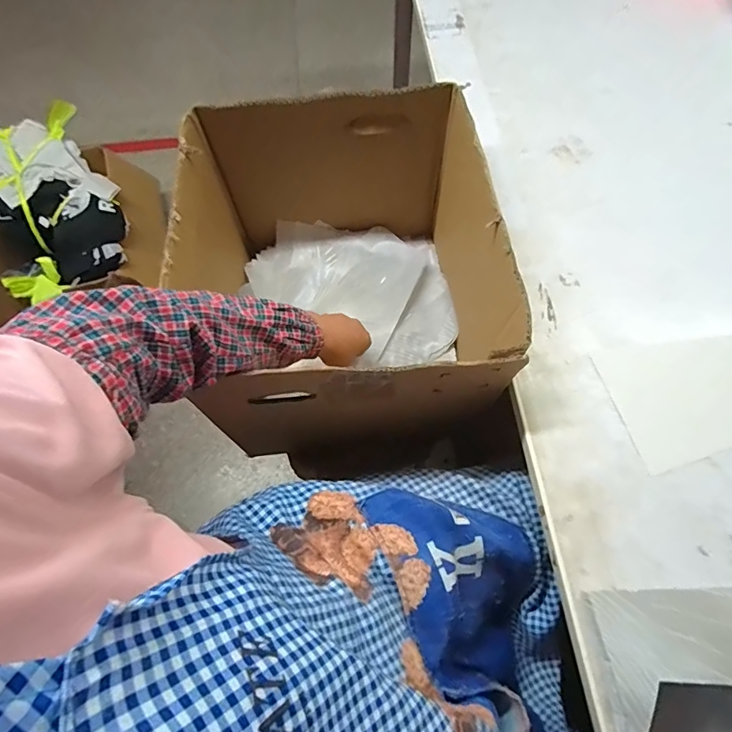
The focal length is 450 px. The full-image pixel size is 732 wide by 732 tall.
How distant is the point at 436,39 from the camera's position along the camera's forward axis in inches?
29.54

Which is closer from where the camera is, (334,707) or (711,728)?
(334,707)

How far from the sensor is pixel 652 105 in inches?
26.30

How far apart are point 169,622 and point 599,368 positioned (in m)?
0.474

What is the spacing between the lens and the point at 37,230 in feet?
4.084

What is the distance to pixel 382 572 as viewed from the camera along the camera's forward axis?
42.3 cm

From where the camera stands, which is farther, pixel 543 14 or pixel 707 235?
pixel 543 14

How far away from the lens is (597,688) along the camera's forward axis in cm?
37.2

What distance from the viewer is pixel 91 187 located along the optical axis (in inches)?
46.49

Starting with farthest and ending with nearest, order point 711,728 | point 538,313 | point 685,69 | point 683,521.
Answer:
1. point 685,69
2. point 538,313
3. point 683,521
4. point 711,728

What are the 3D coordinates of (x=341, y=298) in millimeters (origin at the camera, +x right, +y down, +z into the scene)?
(-38, -108, 711)

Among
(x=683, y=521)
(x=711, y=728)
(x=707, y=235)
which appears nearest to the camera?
(x=711, y=728)

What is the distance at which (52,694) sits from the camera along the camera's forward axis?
136 mm

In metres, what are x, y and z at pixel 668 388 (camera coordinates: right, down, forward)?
(0.329, 0.024, 0.485)

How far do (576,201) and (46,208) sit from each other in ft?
4.417

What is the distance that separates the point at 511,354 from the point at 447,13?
696mm

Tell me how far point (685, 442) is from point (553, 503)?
0.515 ft

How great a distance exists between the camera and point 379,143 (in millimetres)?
638

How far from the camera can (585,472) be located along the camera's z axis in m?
0.450

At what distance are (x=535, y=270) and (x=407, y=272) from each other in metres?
0.232

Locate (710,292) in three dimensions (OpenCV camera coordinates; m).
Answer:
(0.423, -0.091, 0.548)

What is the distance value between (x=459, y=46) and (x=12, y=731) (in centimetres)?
91.6

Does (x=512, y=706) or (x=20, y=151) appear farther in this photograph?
(x=20, y=151)
